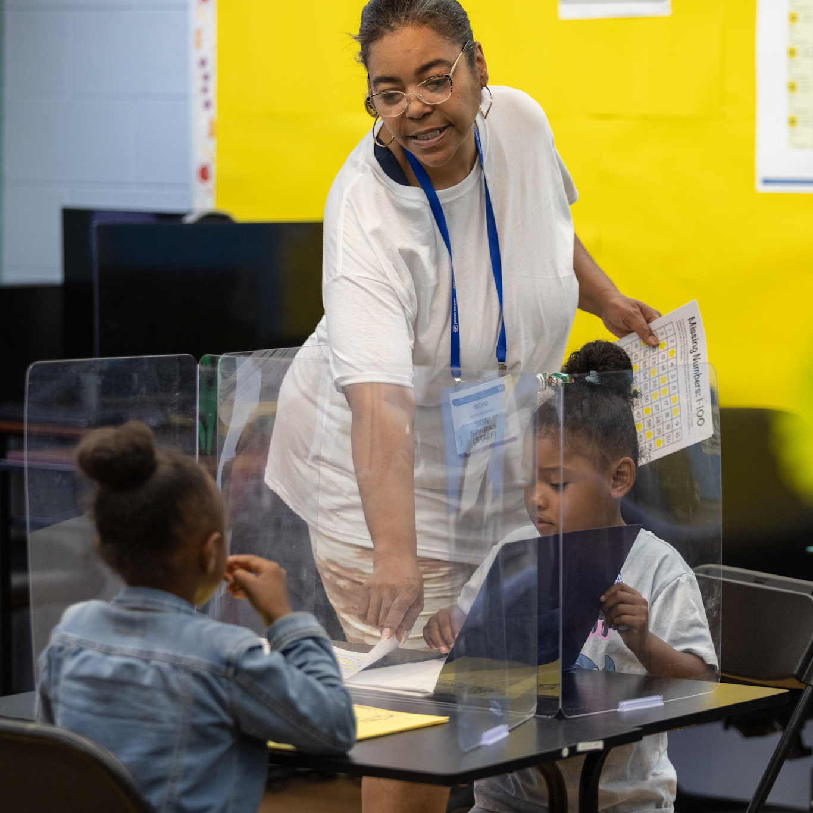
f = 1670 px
### Quick one: depth of the blue lanyard?
It's roughly 2.31 m from the lens.

### Camera distance of the yellow paper on desk at (380, 724)?
Close to 1.92 m.

### Estimate depth: the worksheet paper at (671, 384).
It's 2.18 m away.

